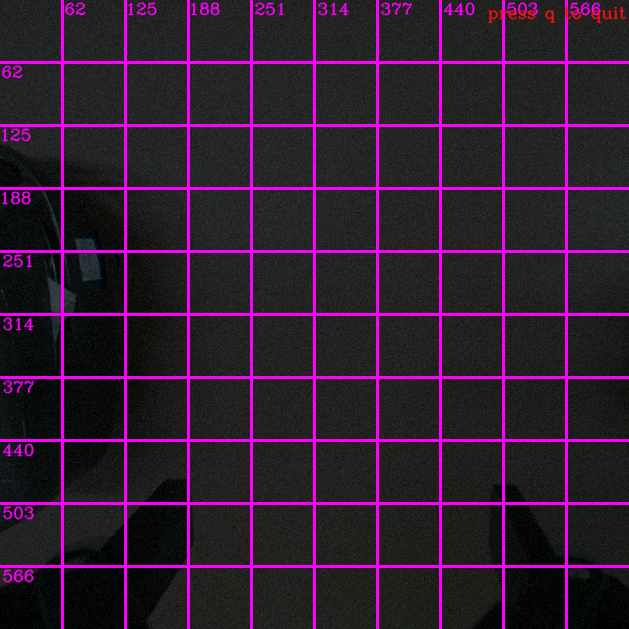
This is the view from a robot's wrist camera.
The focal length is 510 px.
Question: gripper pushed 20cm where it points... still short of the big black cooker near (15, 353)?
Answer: Yes

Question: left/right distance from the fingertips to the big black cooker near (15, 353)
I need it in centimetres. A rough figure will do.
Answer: Left: 31cm

